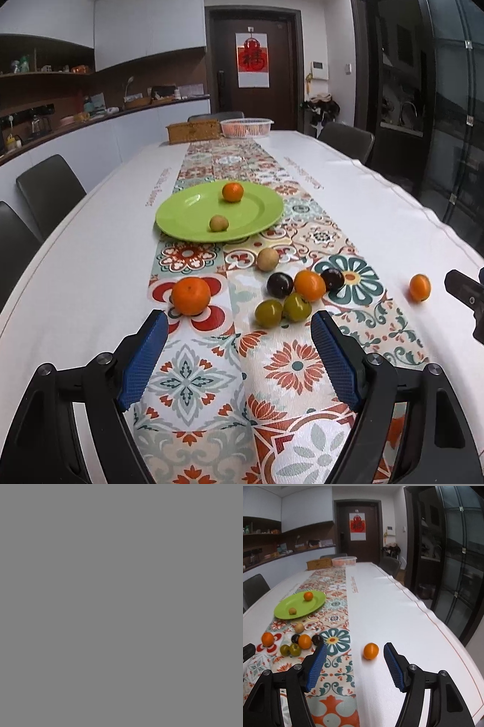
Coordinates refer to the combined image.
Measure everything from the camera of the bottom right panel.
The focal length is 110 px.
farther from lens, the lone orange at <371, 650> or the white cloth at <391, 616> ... the white cloth
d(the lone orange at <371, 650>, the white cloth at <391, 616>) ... 6.6 inches
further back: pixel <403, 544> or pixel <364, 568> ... pixel <403, 544>
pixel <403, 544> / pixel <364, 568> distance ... 57.1 inches
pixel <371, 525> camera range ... 81.9 inches
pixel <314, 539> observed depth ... 73.5 inches
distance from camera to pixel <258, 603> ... 18.1 inches
